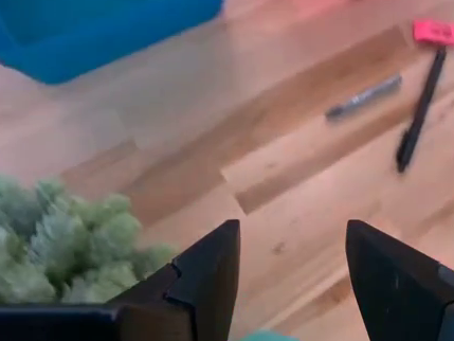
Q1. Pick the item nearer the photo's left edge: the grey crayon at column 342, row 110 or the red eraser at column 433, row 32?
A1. the grey crayon

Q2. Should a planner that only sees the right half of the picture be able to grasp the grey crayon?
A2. yes

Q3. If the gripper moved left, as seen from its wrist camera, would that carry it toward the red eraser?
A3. no

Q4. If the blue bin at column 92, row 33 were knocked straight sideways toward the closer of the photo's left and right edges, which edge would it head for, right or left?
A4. left

